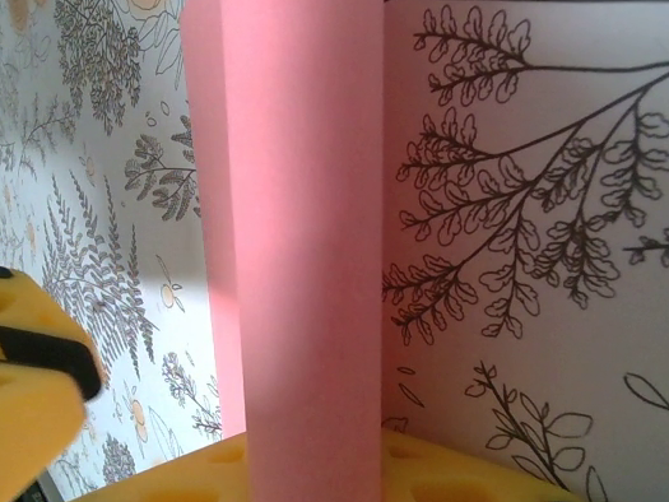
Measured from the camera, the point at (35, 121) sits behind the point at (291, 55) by 7.7 in.
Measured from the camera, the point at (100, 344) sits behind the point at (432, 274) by 5.4 in.
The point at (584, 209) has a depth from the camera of 2.5 in.
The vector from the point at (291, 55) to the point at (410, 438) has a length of 2.5 in.
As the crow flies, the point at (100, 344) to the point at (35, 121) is 4.7 in.
